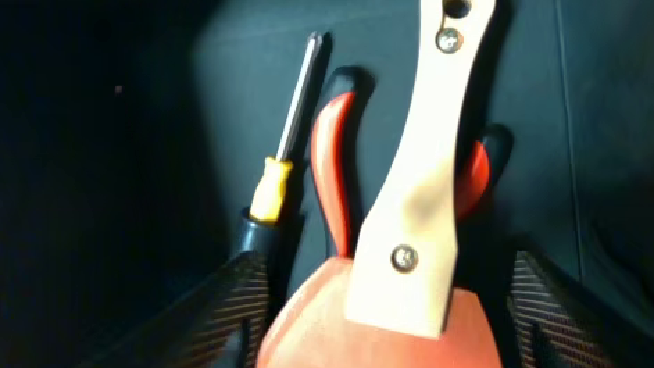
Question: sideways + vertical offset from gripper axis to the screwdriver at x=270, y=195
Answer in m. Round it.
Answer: 0.05 m left, 0.03 m down

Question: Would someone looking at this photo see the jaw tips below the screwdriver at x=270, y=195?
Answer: yes

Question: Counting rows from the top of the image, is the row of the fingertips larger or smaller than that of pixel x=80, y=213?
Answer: larger

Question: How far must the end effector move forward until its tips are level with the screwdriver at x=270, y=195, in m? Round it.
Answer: 0.08 m

